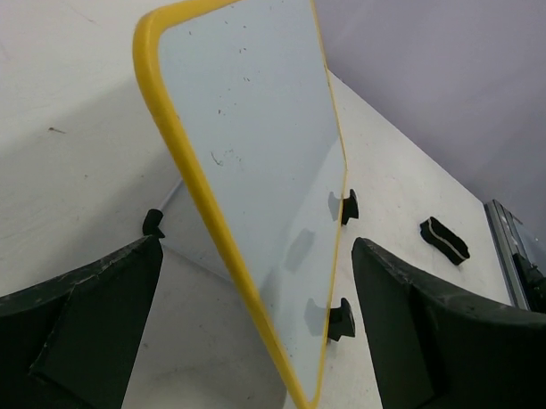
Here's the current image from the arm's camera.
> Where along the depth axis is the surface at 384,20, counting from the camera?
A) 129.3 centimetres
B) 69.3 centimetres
B) 69.3 centimetres
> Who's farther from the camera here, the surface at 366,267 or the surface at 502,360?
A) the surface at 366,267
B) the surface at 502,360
A) the surface at 366,267
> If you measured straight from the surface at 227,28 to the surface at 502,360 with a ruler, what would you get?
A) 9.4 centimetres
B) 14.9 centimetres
B) 14.9 centimetres
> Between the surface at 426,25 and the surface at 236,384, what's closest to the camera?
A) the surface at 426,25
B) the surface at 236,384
B) the surface at 236,384
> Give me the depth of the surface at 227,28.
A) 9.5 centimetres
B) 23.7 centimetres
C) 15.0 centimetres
C) 15.0 centimetres
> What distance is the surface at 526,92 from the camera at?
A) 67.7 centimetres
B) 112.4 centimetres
A) 67.7 centimetres
